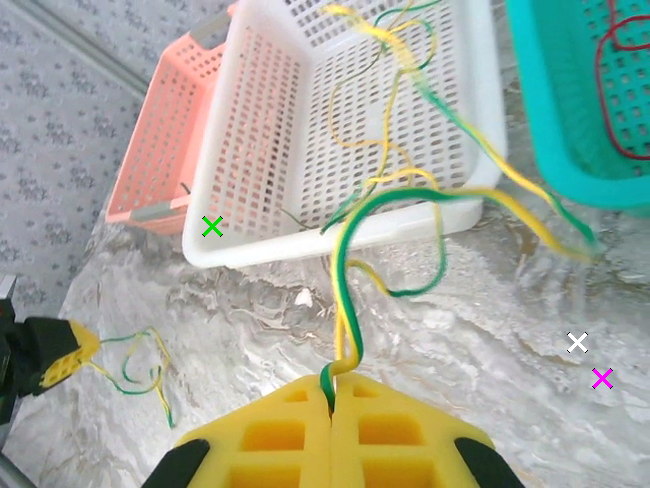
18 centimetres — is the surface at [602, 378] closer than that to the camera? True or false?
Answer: False
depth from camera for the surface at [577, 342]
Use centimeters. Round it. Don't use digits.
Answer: Twenty-five centimetres
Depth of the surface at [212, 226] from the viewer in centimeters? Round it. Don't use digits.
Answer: Thirty-six centimetres
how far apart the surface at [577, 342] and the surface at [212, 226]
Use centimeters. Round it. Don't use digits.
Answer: Twenty-nine centimetres
